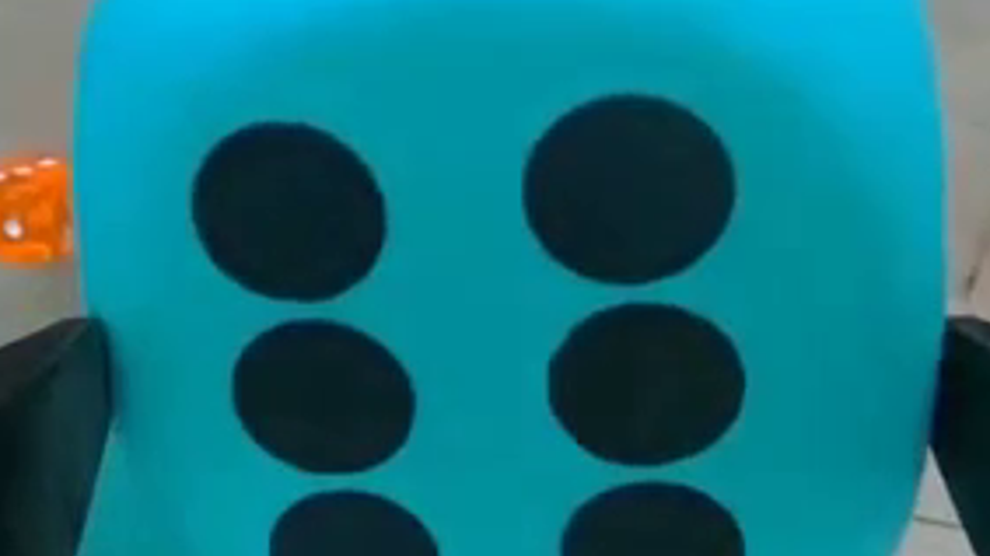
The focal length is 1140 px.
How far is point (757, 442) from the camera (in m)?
0.10
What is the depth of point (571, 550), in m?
0.11
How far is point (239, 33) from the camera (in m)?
0.10
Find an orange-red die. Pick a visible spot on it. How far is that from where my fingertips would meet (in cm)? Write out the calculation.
Where the fingertips would meet: pixel (524, 358), depth ~ 11.0 cm
Orange-red die: pixel (26, 225), depth ~ 17.9 cm
Ahead = object depth - fingertip depth = 17.9 - 11.0 = 6.9 cm
Right of the fingertips ~ -7.2 cm
Down from the fingertips ~ -0.9 cm
Straight-line distance = sqrt(ahead**2 + right**2 + down**2) = sqrt(6.9**2 + (-7.2)**2 + (-0.9)**2) = 10.0 cm
